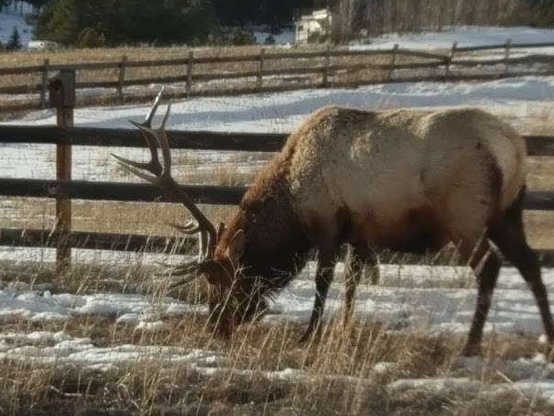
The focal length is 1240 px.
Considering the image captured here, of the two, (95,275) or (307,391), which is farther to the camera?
(95,275)

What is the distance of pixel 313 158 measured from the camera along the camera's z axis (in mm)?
7678

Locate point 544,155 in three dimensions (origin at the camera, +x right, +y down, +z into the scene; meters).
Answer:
(1.93, -0.38, 8.87)

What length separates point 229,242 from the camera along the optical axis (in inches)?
312

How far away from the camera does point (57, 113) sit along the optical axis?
9.97 metres

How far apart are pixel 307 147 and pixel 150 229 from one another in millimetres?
3765

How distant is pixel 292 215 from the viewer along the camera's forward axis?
784cm

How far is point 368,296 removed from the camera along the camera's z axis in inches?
325

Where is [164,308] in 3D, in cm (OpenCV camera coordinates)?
(-72, 64, 793)

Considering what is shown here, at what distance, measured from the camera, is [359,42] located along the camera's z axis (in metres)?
48.5

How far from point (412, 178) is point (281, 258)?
1.20 meters

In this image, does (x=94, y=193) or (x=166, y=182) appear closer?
(x=166, y=182)

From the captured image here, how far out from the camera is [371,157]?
735 cm

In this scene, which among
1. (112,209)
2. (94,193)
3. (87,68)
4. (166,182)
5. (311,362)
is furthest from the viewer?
(87,68)

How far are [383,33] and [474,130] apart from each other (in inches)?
1781

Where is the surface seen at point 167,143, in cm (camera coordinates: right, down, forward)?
(-74, -44, 845)

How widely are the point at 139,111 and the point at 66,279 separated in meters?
18.6

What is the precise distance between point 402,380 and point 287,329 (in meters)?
1.61

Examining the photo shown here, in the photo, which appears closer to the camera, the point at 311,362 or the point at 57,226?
the point at 311,362

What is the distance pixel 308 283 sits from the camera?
9.35 metres

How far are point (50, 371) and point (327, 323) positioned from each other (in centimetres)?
198

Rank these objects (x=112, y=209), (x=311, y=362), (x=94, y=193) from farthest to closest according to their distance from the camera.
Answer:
(x=112, y=209)
(x=94, y=193)
(x=311, y=362)

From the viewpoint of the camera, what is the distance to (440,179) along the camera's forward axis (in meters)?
7.06
